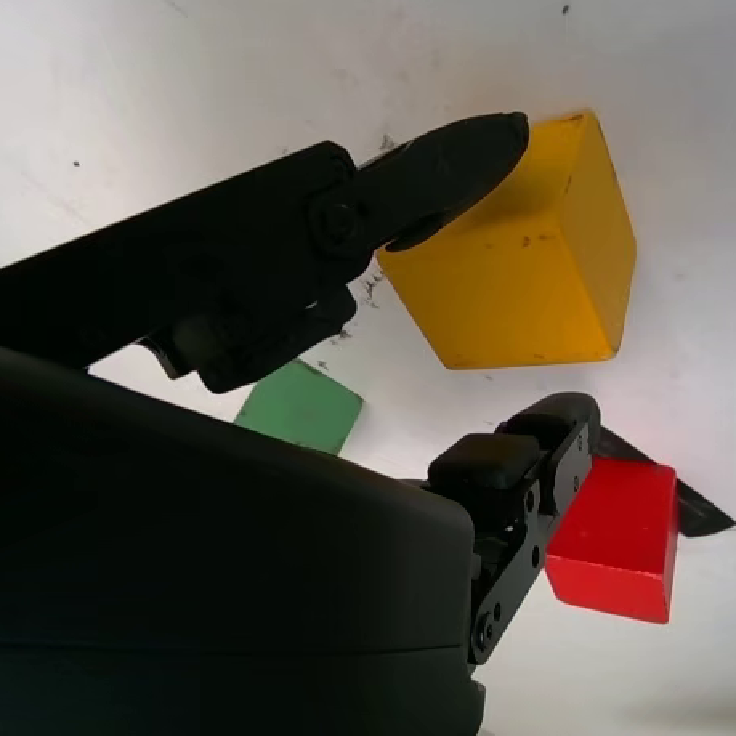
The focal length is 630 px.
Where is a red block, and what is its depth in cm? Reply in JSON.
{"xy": [610, 563], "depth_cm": 23.6}
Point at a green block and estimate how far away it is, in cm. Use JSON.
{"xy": [297, 406], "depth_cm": 28.6}
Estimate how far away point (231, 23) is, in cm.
18.5
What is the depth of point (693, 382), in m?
0.222
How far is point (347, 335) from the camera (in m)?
0.264
